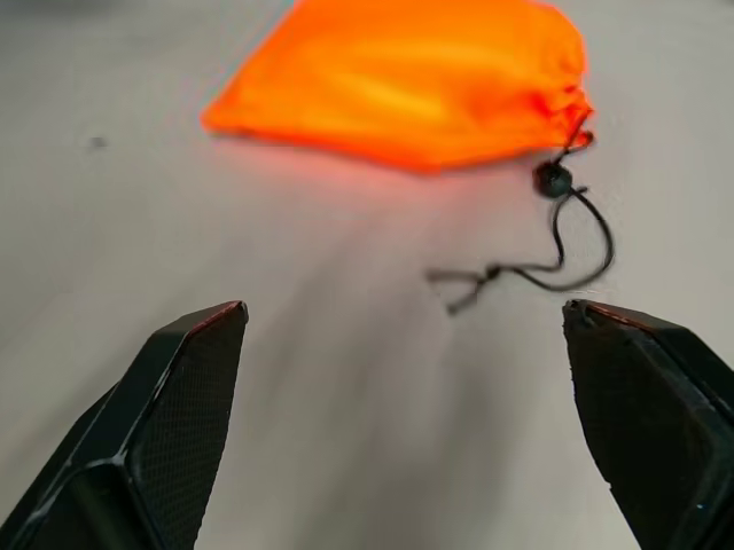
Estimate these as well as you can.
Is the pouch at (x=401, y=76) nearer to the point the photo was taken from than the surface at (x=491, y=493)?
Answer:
no
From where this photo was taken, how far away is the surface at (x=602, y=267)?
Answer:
around 20.6 centimetres
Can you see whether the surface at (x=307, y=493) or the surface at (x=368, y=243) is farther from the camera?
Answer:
the surface at (x=368, y=243)
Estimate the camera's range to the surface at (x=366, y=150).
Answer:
around 22.9 centimetres
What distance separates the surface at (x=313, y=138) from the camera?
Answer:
around 22.8 centimetres
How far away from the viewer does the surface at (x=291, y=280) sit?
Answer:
around 19.4 centimetres
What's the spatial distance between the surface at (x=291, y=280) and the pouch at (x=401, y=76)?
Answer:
around 10.9 centimetres
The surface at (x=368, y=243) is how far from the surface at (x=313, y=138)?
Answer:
around 6.4 centimetres
